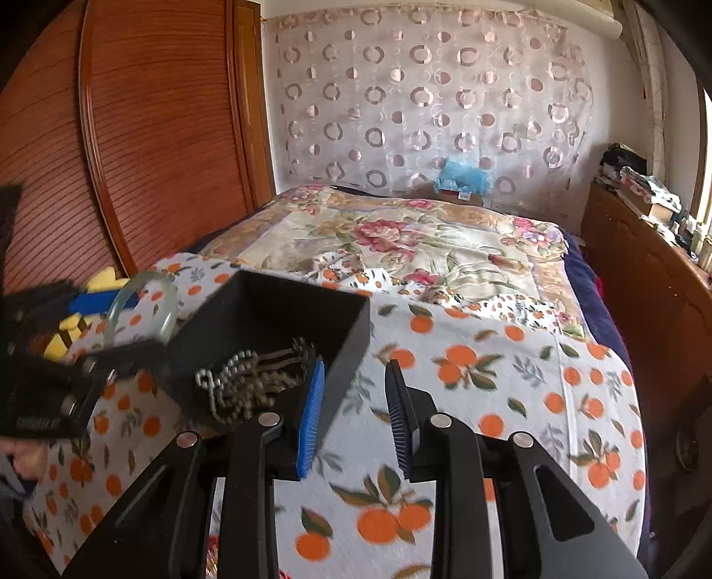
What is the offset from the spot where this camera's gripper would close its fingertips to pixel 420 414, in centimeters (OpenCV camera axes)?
(2.1, 0.2, -4.4)

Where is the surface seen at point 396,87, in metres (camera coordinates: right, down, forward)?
(0.281, -1.420, 1.404)

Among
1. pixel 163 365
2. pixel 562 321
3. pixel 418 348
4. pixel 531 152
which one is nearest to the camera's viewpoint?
pixel 163 365

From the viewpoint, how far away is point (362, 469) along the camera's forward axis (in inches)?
6.15

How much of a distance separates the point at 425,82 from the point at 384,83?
0.898 ft

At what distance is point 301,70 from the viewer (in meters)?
1.461

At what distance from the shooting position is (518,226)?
103.9 centimetres

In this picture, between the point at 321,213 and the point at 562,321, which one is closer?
the point at 562,321

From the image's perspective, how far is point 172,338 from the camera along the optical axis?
174mm

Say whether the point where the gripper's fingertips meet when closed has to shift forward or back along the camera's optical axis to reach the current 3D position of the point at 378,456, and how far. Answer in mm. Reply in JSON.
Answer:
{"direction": "forward", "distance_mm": 34}

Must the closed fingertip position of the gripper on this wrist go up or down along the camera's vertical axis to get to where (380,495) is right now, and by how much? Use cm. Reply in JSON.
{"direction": "down", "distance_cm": 8.6}

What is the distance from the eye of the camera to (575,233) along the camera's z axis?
1.495 metres

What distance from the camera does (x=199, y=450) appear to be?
61 millimetres

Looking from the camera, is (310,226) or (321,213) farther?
(321,213)

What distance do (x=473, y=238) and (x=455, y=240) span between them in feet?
0.290

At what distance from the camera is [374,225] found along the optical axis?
1082 millimetres

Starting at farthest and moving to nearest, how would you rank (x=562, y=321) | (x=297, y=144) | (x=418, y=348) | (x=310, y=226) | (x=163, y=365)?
(x=297, y=144) > (x=310, y=226) > (x=562, y=321) > (x=418, y=348) > (x=163, y=365)

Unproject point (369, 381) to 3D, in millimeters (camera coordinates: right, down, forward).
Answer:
(12, 63, 210)

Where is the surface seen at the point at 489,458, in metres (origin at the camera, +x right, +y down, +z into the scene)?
(0.040, 0.047, 0.065)

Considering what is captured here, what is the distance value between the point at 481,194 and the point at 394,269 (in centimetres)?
120.6

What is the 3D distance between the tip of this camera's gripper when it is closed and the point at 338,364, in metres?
0.033

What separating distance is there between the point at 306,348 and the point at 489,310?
0.535 metres

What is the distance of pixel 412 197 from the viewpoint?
1.888 m

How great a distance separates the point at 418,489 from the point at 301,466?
121mm

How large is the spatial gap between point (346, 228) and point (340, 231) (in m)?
0.038

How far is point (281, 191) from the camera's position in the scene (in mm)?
2198

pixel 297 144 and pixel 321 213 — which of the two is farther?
pixel 297 144
